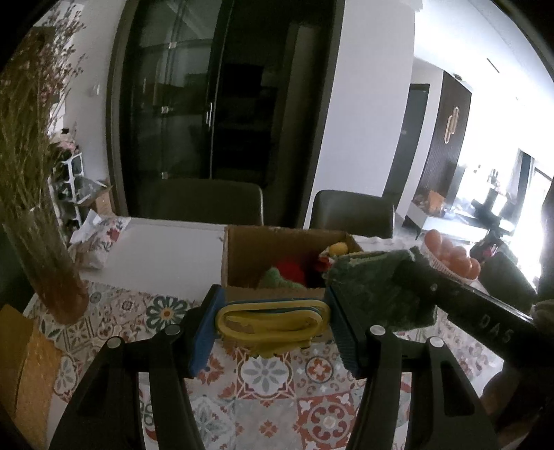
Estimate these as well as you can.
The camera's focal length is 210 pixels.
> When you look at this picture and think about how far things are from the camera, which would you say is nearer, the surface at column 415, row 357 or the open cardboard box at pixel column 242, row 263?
The surface at column 415, row 357.
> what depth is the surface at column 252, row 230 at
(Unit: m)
0.367 metres.
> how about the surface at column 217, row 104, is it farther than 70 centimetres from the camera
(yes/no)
Yes.
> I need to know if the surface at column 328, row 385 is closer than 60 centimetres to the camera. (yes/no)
Yes.
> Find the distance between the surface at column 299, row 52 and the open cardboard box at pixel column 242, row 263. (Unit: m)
1.560 metres.
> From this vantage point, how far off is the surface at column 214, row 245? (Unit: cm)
55.3 centimetres.
